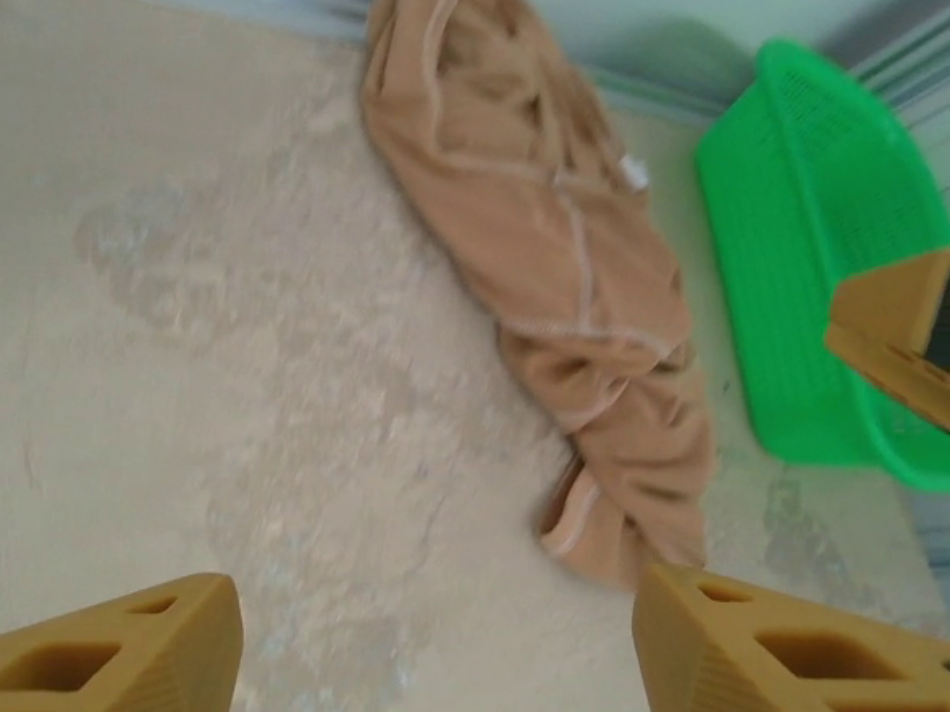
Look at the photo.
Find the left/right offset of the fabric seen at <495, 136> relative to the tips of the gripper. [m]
Right: 0.039 m.
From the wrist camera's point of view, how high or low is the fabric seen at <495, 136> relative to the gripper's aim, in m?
Up: 0.028 m.
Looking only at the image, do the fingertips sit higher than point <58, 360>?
No.
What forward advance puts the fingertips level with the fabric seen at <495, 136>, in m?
Approx. 0.346 m.
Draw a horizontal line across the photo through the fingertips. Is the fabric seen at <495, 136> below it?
No.
